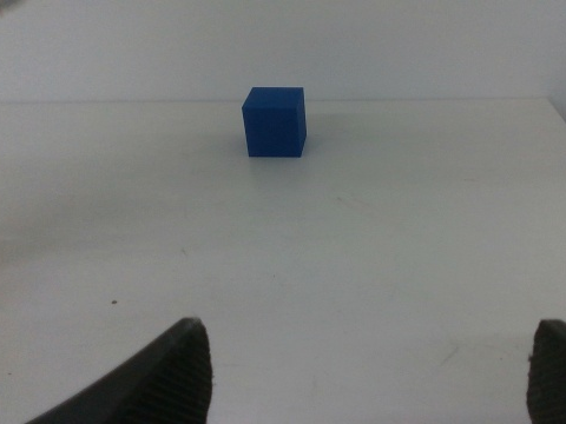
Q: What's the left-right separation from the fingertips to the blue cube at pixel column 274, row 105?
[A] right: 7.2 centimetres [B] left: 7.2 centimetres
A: [B] left: 7.2 centimetres
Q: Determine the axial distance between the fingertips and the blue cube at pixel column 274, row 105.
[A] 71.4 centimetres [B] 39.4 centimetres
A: [B] 39.4 centimetres
